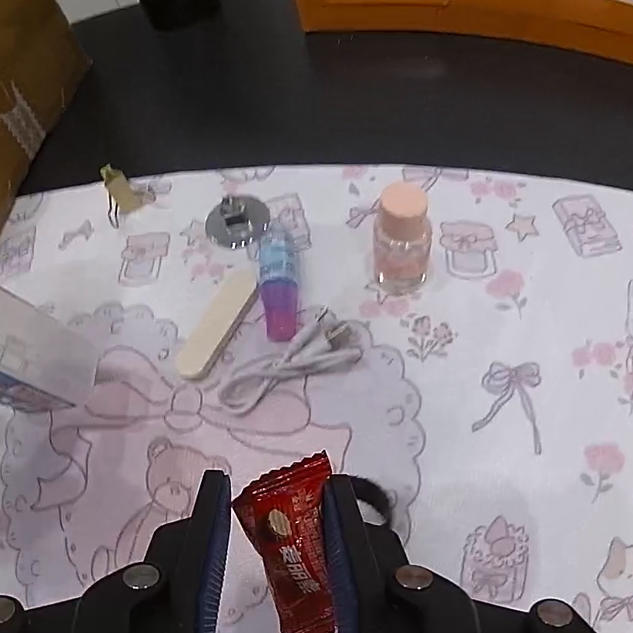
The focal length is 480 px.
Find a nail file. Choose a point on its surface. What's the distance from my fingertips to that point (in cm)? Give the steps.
Where the fingertips would meet: at (274, 496), depth ~ 12.9 cm
Nail file: at (236, 293), depth ~ 24.3 cm
Ahead = object depth - fingertip depth = 24.3 - 12.9 = 11.4 cm
Right of the fingertips ~ -1.8 cm
Down from the fingertips ~ -7.3 cm
Straight-line distance = sqrt(ahead**2 + right**2 + down**2) = sqrt(11.4**2 + (-1.8)**2 + (-7.3)**2) = 13.7 cm
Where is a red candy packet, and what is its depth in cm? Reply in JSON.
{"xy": [279, 505], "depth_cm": 11.6}
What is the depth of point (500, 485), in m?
0.190
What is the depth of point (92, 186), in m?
0.313
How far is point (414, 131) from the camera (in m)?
0.272
